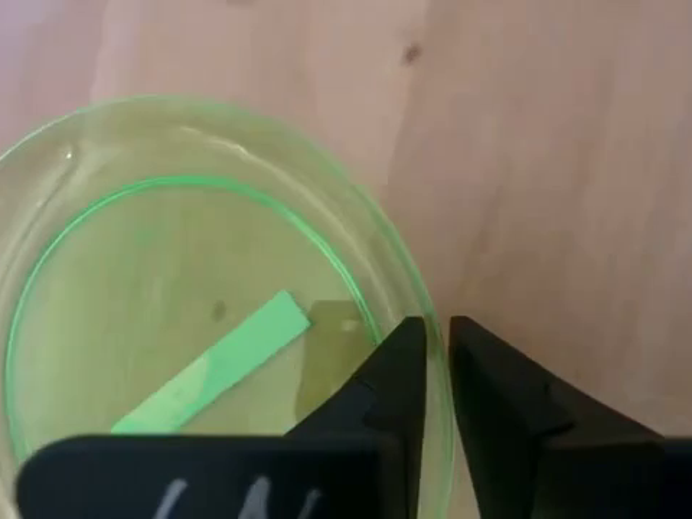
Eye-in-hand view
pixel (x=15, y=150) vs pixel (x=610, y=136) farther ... pixel (x=15, y=150)
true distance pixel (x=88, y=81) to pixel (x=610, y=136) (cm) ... 13.9
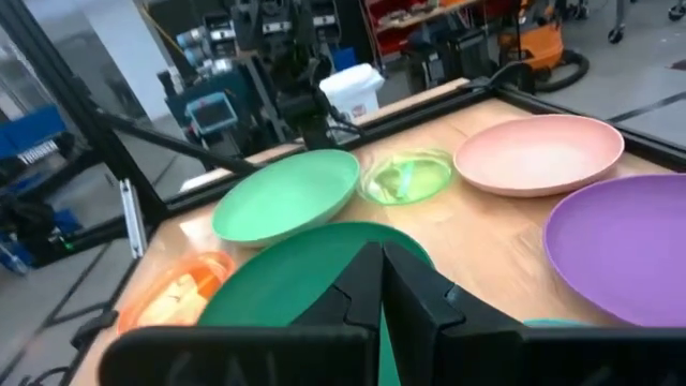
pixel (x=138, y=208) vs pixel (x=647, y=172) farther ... pixel (x=138, y=208)
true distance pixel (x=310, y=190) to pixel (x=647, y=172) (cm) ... 44.2
